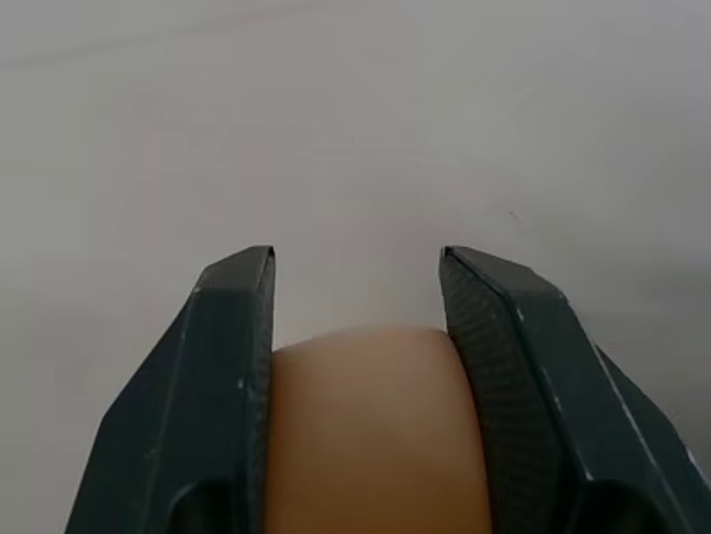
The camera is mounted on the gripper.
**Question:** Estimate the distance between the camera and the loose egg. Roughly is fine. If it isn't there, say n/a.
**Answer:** about 73mm

